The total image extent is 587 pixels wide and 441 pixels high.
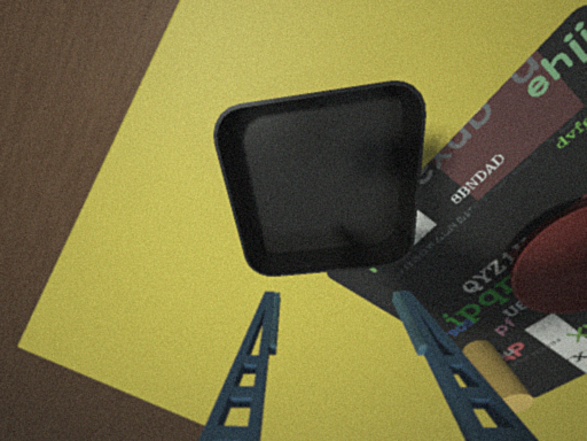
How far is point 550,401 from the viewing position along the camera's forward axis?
0.35 metres

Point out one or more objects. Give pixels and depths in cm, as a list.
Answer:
- bowl (554, 265): 24.7 cm
- cylinder (499, 374): 26.7 cm
- tray (325, 177): 21.5 cm

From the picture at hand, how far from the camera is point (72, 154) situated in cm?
115.2

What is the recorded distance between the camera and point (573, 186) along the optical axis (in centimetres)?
21.5

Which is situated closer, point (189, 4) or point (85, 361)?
point (189, 4)

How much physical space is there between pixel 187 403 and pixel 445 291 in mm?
405

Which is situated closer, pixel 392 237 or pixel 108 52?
pixel 392 237

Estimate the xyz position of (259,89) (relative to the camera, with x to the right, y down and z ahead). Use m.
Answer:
(-0.026, -0.100, 0.189)

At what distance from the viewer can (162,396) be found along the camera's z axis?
378 millimetres

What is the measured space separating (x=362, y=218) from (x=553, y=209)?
0.17 m

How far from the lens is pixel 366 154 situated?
20.5 cm

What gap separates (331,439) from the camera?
1.376ft

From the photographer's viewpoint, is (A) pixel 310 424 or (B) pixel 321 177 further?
(A) pixel 310 424

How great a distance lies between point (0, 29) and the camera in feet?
3.10

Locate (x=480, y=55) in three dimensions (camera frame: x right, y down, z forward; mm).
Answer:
(133, -117, 176)

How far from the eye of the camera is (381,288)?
272 millimetres

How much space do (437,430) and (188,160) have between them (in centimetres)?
53.4

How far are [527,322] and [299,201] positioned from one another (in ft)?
1.00
